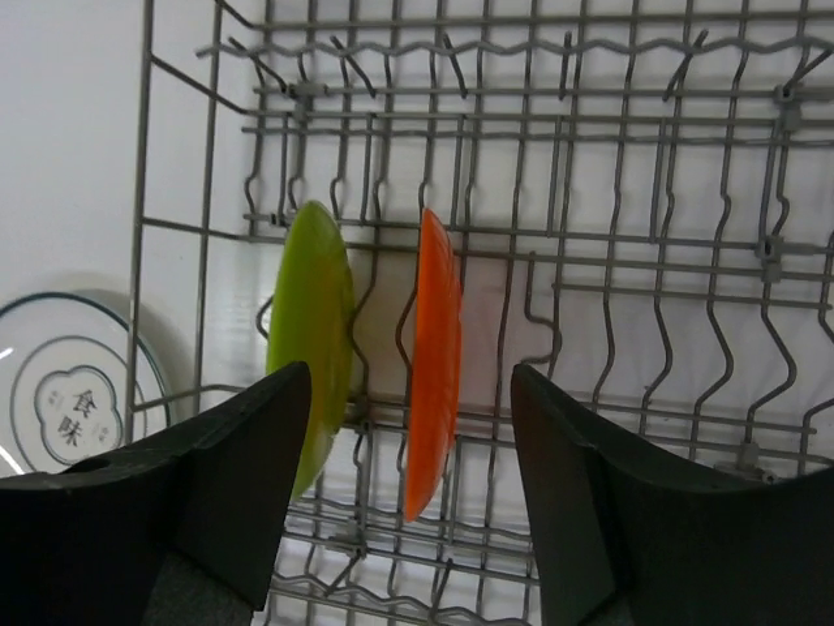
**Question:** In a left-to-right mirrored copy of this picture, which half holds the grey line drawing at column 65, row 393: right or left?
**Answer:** right

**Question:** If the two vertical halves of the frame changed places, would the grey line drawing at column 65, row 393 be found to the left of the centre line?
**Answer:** no

